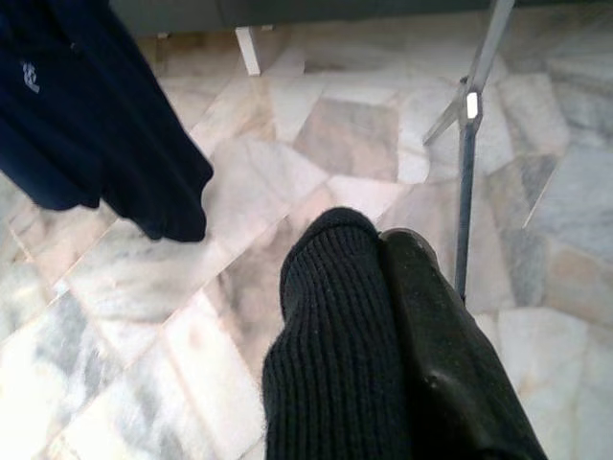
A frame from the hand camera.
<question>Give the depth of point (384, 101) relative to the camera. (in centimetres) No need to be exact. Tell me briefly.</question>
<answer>That's 104 cm.</answer>
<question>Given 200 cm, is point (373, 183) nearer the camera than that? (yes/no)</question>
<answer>Yes.</answer>
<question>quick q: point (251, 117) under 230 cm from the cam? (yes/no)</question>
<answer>Yes.</answer>
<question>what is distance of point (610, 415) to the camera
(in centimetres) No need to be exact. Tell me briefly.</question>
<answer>61 cm from the camera.</answer>
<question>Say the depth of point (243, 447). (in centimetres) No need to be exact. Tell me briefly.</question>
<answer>The depth is 68 cm.</answer>
